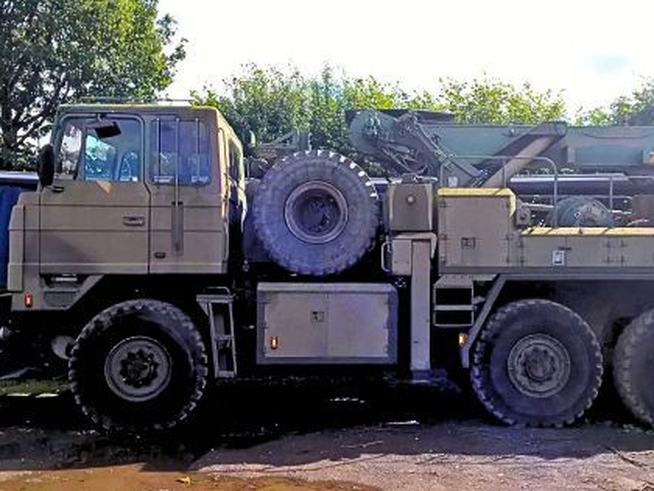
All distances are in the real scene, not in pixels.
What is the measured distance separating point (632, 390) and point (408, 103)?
19.5 metres

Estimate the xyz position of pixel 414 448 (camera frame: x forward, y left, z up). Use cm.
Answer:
(785, -82, -188)

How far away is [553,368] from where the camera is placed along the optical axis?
8583 mm

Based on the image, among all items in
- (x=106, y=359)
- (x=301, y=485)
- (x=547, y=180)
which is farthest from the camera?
(x=547, y=180)

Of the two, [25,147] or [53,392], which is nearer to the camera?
[53,392]

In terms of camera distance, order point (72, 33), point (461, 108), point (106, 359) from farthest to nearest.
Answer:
point (461, 108) > point (72, 33) > point (106, 359)

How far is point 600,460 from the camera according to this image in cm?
734

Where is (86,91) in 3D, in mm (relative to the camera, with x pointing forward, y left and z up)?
(18269, 5156, 3309)

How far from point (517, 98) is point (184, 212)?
71.2ft

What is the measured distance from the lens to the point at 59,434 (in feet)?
28.3

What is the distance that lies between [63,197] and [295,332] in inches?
106

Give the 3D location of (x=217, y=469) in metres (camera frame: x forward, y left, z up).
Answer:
(7.18, 0.92, -1.89)

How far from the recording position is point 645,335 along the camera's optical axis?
28.0 ft

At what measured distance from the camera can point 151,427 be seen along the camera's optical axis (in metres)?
8.49

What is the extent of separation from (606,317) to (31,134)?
14.4m

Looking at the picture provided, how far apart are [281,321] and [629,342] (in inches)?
141

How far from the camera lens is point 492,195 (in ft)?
28.3

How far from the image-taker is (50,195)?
28.0ft

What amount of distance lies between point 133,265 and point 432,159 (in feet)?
11.8

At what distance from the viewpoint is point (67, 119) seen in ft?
28.7

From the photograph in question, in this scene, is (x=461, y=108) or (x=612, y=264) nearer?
(x=612, y=264)

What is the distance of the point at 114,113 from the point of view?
28.5 ft
